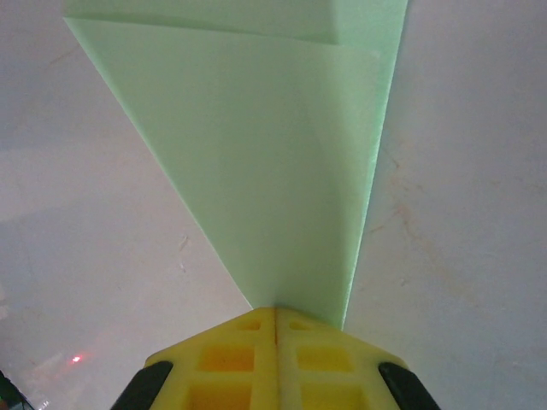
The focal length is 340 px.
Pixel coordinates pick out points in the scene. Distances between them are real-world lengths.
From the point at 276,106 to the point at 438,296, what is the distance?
53 mm

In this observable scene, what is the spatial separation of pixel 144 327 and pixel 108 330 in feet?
0.103

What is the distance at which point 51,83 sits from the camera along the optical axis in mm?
124

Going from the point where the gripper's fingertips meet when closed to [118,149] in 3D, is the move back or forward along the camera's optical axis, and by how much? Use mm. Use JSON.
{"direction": "forward", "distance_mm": 19}

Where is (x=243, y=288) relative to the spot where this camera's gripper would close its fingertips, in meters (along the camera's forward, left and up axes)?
(0.004, 0.010, 0.009)

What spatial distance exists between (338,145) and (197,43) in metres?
0.044

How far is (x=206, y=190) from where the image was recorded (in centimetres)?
9.6

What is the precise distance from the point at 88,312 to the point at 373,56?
6.50 inches

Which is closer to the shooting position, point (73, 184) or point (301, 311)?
point (301, 311)

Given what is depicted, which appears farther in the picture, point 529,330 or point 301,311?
point 301,311

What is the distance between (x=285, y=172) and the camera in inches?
3.14

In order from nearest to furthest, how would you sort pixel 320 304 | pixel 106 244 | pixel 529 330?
pixel 529 330 → pixel 320 304 → pixel 106 244

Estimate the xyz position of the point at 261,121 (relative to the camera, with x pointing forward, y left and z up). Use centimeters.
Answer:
(7.9, 0.3, 2.0)

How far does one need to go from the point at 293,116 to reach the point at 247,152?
0.62 inches

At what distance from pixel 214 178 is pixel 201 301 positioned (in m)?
0.044

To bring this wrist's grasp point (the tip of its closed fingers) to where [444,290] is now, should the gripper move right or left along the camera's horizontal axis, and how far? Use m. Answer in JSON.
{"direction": "right", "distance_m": 0.033}

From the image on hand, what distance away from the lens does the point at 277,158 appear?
8.0 cm

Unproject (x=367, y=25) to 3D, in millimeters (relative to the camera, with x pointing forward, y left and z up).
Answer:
(62, -18, 33)

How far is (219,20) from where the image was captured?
0.256 feet

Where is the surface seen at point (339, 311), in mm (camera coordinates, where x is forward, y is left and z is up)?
(82, -17, -26)

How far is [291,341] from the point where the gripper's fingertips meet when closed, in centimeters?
2.2

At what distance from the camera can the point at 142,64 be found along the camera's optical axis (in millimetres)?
96

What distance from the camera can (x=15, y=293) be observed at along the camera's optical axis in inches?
8.29

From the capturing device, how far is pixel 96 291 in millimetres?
150

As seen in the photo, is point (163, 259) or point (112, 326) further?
point (112, 326)

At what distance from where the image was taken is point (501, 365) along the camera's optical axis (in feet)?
0.213

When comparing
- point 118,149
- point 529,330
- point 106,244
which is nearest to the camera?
point 529,330
